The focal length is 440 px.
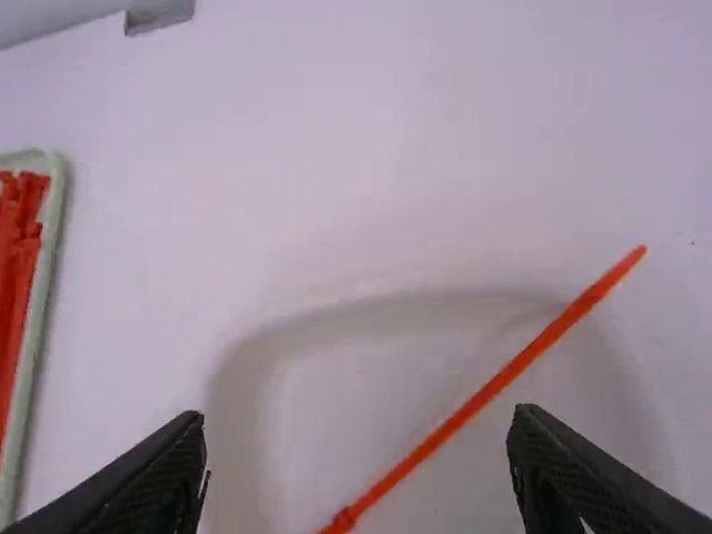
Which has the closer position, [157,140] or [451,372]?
[451,372]

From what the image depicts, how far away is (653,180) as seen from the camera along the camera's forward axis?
0.213m

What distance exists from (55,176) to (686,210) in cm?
39.2

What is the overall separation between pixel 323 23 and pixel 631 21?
18.8 centimetres

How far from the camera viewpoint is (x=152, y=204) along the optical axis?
0.293 meters

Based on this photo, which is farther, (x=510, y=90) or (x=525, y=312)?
(x=510, y=90)

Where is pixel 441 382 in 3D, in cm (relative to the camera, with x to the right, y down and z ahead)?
(4.0, 5.3, 21.1)

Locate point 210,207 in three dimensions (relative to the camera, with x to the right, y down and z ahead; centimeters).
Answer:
(-9.4, -4.1, 27.9)

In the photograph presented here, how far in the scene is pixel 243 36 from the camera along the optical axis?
315 mm

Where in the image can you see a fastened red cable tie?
(491,385)

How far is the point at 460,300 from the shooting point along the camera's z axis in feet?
0.671

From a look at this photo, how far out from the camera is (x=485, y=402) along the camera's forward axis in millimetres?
203

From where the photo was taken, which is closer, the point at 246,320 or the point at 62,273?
the point at 246,320

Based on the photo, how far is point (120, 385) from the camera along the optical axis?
261 millimetres

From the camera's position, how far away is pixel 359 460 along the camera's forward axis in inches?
8.34

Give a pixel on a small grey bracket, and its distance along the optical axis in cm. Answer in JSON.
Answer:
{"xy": [156, 17], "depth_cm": 35.1}

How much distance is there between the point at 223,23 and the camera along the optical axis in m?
0.324

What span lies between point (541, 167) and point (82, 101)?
343 mm

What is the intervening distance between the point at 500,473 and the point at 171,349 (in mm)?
191
